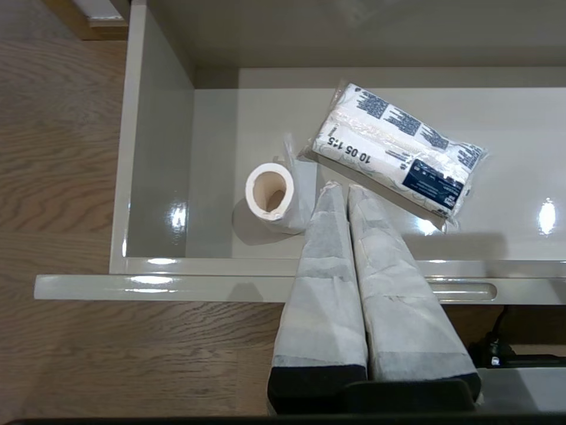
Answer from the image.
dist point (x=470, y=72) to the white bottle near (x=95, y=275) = not found
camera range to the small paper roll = 44.4cm
